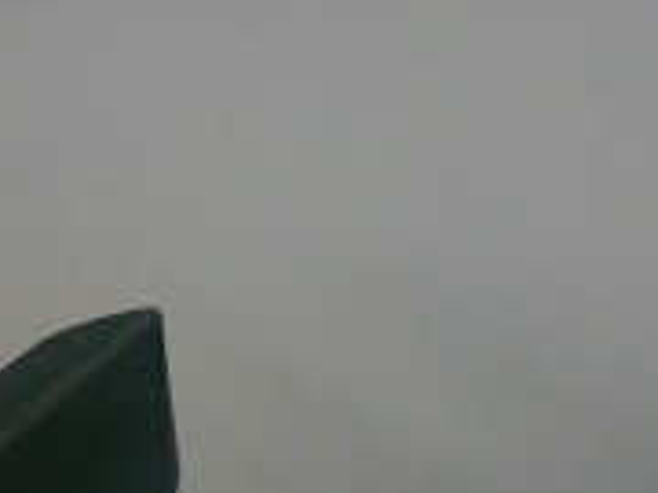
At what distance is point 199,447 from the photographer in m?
0.174

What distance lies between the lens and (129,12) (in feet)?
0.972

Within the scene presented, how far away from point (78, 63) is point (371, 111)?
10.2 centimetres

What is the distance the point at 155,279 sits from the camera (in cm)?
20.9

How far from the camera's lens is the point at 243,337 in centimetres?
19.1

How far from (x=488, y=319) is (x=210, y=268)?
2.83 inches

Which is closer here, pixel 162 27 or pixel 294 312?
pixel 294 312

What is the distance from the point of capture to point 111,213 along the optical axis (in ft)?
0.751

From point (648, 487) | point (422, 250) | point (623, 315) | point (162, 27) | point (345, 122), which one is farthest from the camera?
point (162, 27)

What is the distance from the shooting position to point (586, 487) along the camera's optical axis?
149mm

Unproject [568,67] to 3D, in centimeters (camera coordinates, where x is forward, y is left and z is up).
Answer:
(23.5, -7.3, 5.5)

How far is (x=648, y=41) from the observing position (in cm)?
23.7

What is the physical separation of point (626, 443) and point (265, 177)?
123mm

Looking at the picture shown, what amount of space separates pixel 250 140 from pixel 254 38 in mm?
51

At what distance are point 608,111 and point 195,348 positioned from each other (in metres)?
0.130

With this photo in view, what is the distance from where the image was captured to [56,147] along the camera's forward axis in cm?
25.2

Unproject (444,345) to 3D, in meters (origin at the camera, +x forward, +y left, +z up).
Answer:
(0.178, -0.026, -0.022)

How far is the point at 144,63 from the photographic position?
0.274 meters

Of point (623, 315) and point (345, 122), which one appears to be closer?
point (623, 315)

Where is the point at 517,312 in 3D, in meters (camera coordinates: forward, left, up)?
(0.180, -0.044, -0.015)

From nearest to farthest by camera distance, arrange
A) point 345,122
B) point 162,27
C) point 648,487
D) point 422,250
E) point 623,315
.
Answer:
1. point 648,487
2. point 623,315
3. point 422,250
4. point 345,122
5. point 162,27

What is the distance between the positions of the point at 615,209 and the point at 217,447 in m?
0.112
